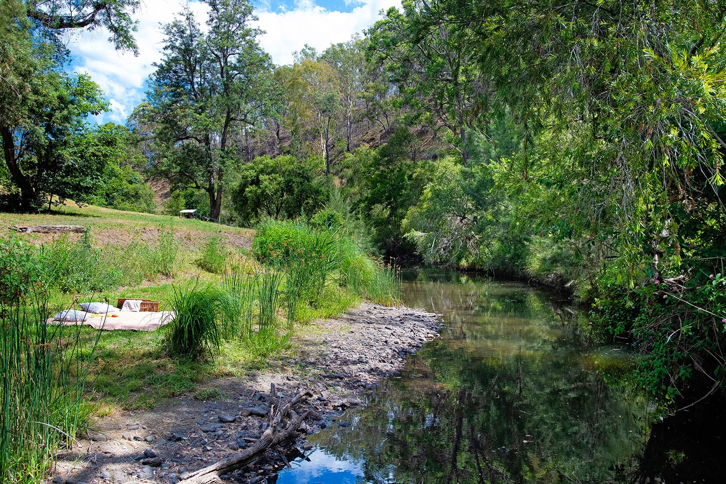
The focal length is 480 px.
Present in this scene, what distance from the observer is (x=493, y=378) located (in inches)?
283

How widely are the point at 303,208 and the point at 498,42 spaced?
26.6 metres

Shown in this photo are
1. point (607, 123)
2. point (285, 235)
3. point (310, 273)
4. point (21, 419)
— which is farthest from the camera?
point (285, 235)

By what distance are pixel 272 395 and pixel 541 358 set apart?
17.0 ft

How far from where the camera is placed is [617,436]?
17.3ft

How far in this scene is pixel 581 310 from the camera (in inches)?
510

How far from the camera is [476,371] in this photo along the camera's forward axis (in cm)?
756

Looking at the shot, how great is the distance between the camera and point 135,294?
898cm

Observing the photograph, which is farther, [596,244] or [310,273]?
[310,273]

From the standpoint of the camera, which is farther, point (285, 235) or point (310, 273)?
point (285, 235)

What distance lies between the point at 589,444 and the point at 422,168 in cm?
2734

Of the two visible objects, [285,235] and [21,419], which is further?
[285,235]

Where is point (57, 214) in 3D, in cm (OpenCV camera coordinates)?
(-1027, -94, 1591)

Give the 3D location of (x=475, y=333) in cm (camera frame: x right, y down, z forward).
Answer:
(244, 199, 1044)

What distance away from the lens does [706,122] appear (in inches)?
149

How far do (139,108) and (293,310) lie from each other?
25929 mm

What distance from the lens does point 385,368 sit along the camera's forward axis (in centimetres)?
748

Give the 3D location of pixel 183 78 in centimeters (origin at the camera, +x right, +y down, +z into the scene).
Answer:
(-1139, -1039, 3004)

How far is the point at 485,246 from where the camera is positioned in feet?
70.1

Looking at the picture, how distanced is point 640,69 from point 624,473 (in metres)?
3.61

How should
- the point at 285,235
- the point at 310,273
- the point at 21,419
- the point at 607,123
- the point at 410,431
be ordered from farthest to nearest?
1. the point at 285,235
2. the point at 310,273
3. the point at 410,431
4. the point at 607,123
5. the point at 21,419

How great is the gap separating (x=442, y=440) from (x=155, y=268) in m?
8.38

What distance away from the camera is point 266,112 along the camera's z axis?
3063 cm
